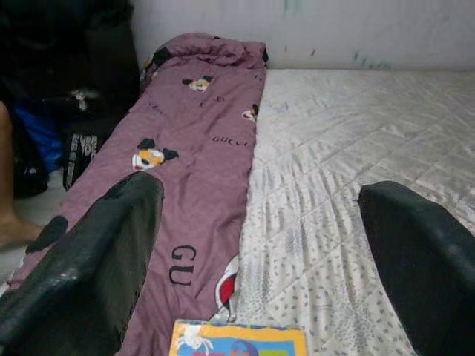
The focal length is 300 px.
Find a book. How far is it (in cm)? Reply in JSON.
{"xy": [194, 337], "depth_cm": 41.4}
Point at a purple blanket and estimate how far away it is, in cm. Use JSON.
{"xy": [187, 133], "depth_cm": 85.1}
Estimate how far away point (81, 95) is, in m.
1.099
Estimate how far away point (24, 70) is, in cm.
102.9
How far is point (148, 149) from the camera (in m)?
0.803
